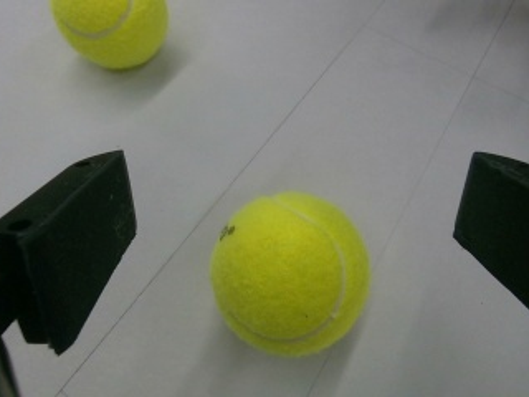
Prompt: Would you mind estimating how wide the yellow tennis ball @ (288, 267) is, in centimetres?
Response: Roughly 6.0 centimetres.

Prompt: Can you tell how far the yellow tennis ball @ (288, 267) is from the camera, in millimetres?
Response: 123 millimetres.

